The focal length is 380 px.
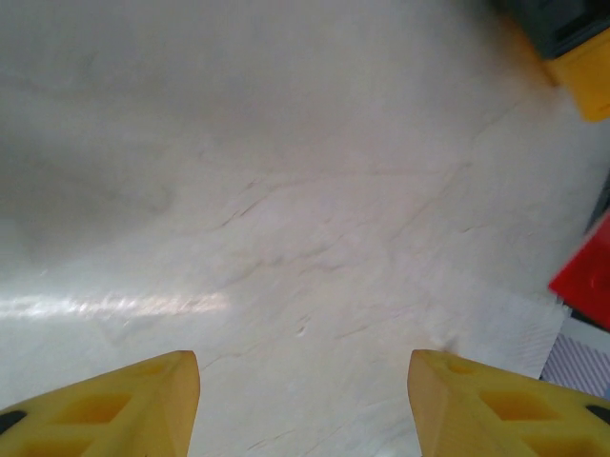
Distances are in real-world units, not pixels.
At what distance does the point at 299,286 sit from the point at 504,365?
400 millimetres

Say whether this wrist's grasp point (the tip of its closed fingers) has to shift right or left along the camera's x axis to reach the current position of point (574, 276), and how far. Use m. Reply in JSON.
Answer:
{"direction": "right", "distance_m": 0.105}

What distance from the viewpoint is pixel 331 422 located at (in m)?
0.25

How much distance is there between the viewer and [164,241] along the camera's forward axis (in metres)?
0.14

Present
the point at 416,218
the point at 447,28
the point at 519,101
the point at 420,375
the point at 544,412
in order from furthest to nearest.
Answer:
the point at 519,101 → the point at 416,218 → the point at 447,28 → the point at 420,375 → the point at 544,412

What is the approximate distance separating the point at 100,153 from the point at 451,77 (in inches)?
7.39

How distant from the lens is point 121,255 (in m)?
0.13

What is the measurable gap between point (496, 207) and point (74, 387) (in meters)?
0.31

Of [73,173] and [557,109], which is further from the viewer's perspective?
[557,109]

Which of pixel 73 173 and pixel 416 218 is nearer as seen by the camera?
pixel 73 173

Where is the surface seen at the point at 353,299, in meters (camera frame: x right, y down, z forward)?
(0.031, 0.041, 0.220)

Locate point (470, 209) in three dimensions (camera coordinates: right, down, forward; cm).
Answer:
(12.7, -1.5, 27.7)

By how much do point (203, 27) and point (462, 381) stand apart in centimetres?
12.4

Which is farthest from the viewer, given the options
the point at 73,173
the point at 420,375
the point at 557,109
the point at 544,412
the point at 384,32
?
the point at 557,109

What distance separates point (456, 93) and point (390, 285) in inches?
4.83

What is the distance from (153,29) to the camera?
11.2 centimetres

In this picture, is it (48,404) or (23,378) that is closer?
(48,404)

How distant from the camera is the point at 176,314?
0.15 m

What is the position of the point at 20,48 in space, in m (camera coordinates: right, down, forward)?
(-0.072, -0.047, 0.095)

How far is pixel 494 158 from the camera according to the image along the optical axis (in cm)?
27.5

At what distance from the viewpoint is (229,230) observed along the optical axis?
5.98 inches

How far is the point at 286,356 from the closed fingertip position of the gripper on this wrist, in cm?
11.1

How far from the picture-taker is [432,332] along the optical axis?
301 mm

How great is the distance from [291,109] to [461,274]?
0.22m

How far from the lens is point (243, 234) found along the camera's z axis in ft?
0.52

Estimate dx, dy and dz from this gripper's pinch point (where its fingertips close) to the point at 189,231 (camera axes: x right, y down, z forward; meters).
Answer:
(-0.042, -0.034, 0.048)

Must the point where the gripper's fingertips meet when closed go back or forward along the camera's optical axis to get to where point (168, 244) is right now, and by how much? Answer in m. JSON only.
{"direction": "forward", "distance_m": 0.044}
